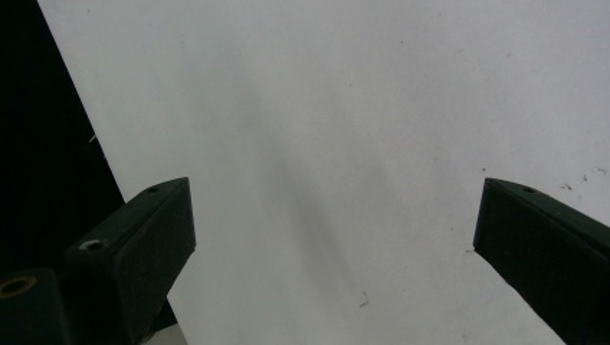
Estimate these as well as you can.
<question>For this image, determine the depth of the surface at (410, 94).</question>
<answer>6.4 in from the camera.</answer>
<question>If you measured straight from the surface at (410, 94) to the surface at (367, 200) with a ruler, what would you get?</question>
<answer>2.4 in</answer>
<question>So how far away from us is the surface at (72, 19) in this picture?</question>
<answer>The depth is 7.1 in.</answer>
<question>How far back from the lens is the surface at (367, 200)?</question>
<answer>I'd say 6.5 in.</answer>
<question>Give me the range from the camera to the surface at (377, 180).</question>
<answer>Around 6.5 in.</answer>
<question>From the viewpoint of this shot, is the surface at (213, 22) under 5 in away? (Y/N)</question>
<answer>N.</answer>
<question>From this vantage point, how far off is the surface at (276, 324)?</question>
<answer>Estimated at 6.6 in.</answer>
